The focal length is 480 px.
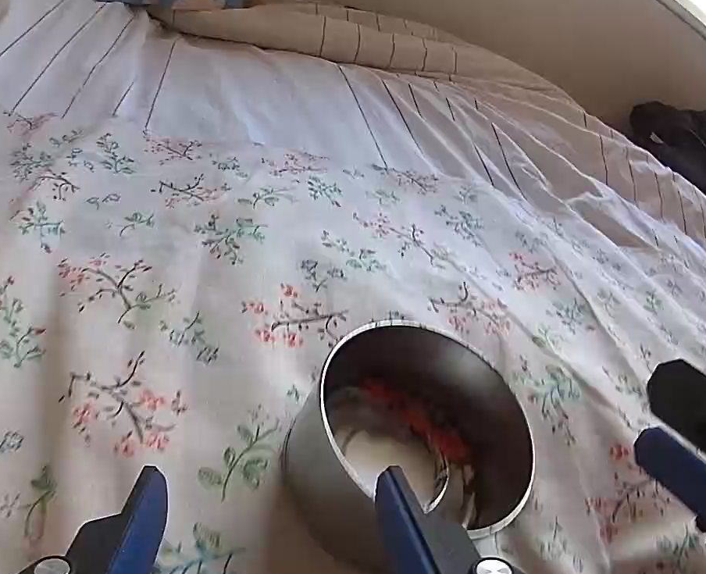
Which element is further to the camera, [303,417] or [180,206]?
[180,206]

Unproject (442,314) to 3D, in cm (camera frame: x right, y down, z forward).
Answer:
(5.6, 1.6, 29.8)

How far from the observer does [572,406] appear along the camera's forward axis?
25.3 cm

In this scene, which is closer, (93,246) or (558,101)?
(93,246)

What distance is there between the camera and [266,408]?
0.206 m

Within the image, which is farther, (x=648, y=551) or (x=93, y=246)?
(x=93, y=246)

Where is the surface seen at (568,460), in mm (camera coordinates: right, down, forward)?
(122, 88, 233)

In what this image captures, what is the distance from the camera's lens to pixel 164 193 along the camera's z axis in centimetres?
33.6

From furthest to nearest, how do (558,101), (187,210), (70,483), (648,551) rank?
1. (558,101)
2. (187,210)
3. (648,551)
4. (70,483)

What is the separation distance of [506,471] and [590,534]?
0.080m

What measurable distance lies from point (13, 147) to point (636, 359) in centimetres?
53.0

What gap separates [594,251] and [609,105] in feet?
2.452

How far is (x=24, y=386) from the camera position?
0.601 feet

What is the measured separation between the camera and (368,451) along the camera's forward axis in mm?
206

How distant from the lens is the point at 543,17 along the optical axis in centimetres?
86.0

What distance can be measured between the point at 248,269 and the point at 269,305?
0.028 meters

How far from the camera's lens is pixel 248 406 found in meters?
0.203

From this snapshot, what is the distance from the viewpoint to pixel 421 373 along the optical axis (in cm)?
22.2

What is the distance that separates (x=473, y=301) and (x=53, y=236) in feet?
0.899

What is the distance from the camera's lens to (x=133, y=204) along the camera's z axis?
12.46 inches

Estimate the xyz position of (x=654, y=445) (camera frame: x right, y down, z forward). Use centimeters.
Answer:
(12.9, 5.8, 16.4)

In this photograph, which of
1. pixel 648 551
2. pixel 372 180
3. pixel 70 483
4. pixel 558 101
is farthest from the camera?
pixel 558 101

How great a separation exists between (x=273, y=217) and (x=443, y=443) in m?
0.184
